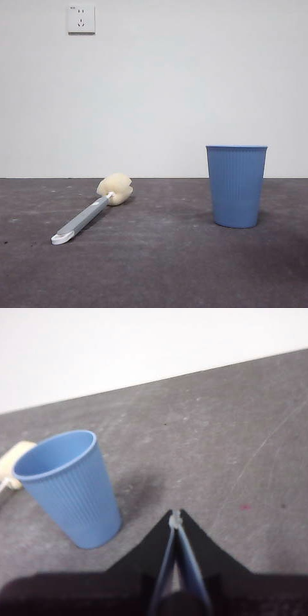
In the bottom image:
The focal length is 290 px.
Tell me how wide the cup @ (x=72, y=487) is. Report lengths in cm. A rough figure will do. approx. 7 cm
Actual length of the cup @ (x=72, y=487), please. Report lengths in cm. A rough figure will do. approx. 12 cm
